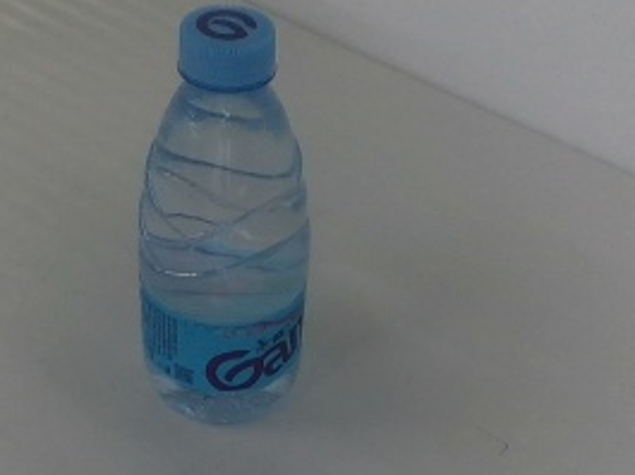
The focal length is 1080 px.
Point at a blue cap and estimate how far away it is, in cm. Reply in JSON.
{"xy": [226, 63], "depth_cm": 34.0}
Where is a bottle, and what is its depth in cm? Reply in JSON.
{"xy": [226, 202], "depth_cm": 36.7}
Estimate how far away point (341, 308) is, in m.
0.50
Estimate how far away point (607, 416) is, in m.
0.46
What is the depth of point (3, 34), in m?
0.65
